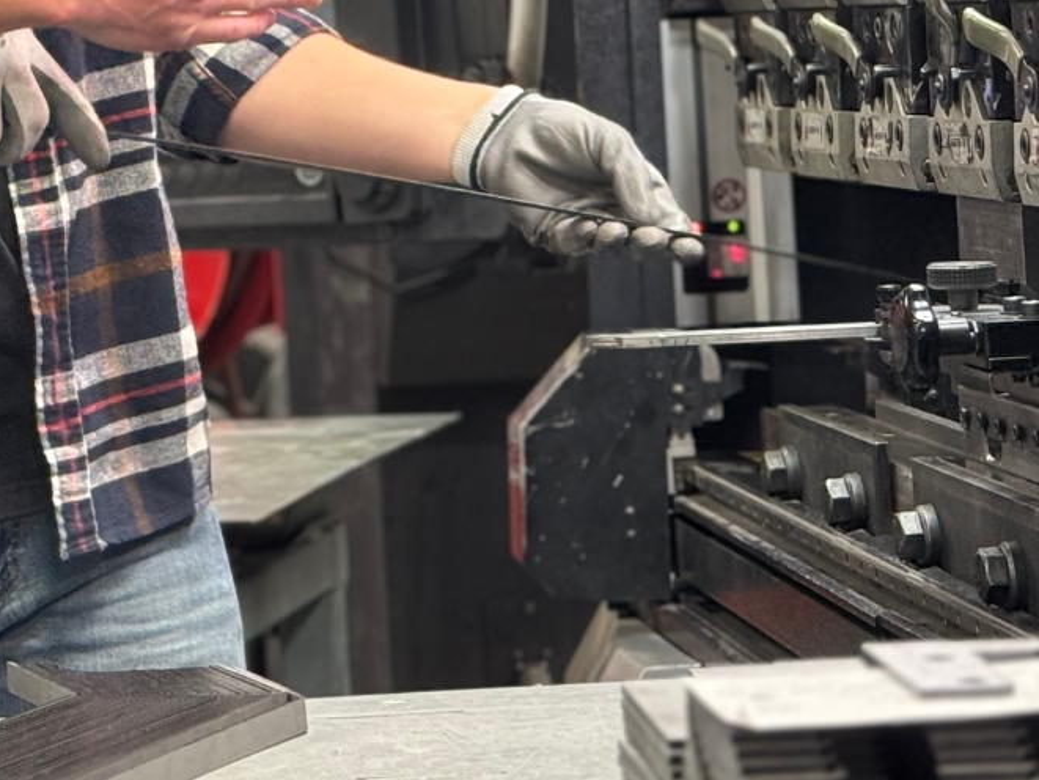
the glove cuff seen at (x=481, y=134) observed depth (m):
2.38
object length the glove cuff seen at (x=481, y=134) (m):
0.08
